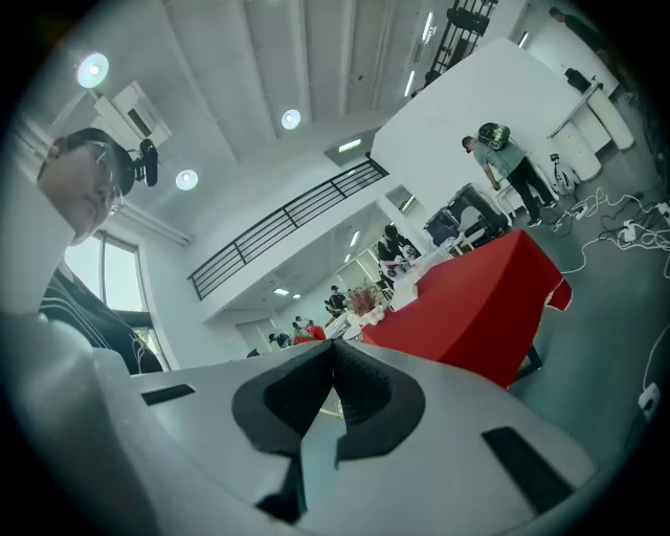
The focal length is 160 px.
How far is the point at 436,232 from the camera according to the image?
2639 millimetres

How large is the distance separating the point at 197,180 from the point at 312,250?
3.39m

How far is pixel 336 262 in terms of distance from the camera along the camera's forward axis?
5.99 m

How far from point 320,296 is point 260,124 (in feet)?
19.65

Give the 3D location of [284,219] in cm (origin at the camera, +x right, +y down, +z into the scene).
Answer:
(-125.3, -109.1, 368.4)

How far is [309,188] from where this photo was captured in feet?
12.80

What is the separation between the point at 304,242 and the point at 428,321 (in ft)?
10.50

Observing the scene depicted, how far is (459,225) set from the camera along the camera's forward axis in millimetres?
2685

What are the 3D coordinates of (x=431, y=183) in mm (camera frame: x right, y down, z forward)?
(2189, -1829, 3054)

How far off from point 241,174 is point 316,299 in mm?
4917

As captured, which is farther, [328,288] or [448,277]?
[328,288]

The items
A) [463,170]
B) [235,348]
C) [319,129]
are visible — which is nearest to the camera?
[463,170]

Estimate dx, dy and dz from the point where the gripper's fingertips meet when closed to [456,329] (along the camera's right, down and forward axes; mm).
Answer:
(309, 110, 215)

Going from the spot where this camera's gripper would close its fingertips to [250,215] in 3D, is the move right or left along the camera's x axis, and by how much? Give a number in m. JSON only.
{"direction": "left", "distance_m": 2.157}

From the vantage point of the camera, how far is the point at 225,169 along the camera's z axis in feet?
12.29

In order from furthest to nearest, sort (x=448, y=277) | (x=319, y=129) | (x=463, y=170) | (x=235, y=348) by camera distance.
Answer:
(x=319, y=129) > (x=235, y=348) > (x=463, y=170) > (x=448, y=277)

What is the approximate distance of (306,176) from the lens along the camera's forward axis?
399.8 cm

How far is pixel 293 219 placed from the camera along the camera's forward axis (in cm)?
370.9

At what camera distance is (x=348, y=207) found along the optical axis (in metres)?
3.66

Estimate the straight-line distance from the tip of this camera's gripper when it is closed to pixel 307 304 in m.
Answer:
6.00

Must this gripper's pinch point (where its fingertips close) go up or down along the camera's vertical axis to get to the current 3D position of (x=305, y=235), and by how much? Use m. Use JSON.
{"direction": "up", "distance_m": 0.700}

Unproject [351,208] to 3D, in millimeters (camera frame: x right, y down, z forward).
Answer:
(372, -1318, 3652)

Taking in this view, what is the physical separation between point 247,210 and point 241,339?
3.52 metres

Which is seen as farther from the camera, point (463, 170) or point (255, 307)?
point (255, 307)

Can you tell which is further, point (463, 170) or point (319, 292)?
point (319, 292)

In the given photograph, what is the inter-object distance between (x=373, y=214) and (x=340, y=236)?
4.415 ft

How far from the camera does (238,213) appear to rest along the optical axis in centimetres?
367.4
